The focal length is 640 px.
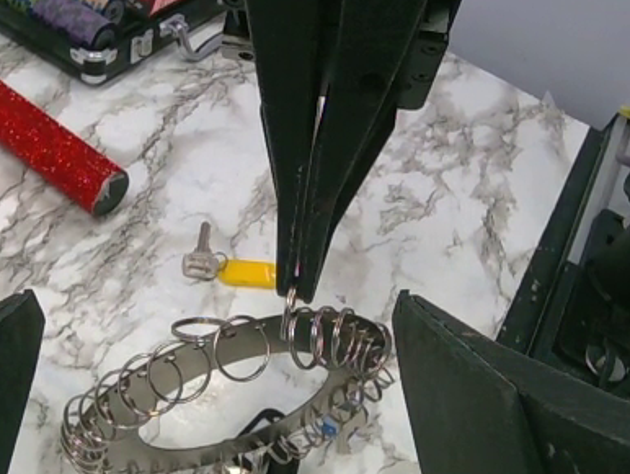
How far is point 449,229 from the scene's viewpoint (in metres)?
0.555

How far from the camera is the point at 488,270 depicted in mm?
536

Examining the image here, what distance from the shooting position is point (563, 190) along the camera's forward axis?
64.3cm

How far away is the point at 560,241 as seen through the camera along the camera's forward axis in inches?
23.30

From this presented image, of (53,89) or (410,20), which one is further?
(53,89)

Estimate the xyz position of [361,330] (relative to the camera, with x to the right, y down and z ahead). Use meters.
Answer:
(0.015, 0.032, 0.221)

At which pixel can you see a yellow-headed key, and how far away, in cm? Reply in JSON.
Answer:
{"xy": [234, 270], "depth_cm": 45.2}

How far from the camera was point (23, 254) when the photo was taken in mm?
409

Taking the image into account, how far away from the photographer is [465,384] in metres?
0.108

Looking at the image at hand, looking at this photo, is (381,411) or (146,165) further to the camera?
(146,165)

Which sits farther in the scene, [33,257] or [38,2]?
[38,2]

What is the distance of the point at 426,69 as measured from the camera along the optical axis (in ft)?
0.717

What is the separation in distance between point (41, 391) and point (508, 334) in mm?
334

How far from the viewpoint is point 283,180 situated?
19.9 centimetres

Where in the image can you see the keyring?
(144, 407)

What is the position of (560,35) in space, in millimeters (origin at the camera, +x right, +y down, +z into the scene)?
(275, -228, 751)

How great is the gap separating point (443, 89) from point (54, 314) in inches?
19.10

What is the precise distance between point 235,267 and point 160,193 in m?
0.086

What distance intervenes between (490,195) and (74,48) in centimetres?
39.0
